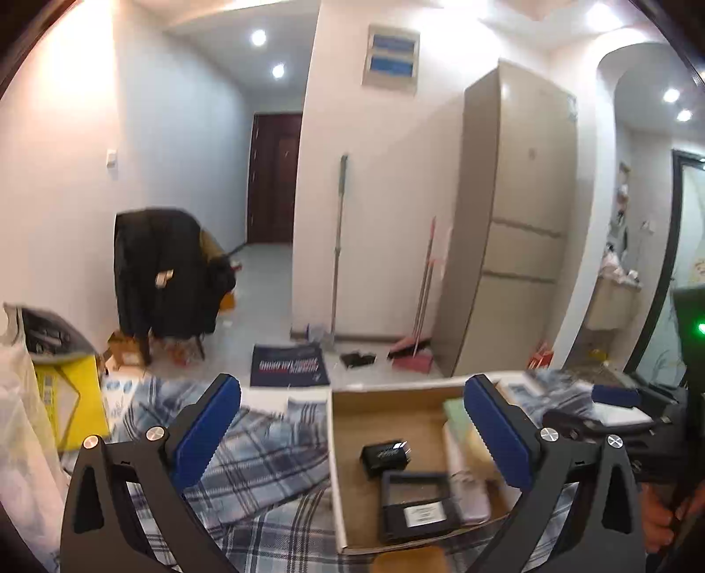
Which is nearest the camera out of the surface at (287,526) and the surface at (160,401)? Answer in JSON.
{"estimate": "surface at (287,526)"}
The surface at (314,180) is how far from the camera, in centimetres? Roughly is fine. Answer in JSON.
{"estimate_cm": 141}
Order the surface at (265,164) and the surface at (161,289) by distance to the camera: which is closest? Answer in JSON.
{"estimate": "surface at (161,289)"}
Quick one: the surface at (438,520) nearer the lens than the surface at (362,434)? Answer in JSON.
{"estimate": true}
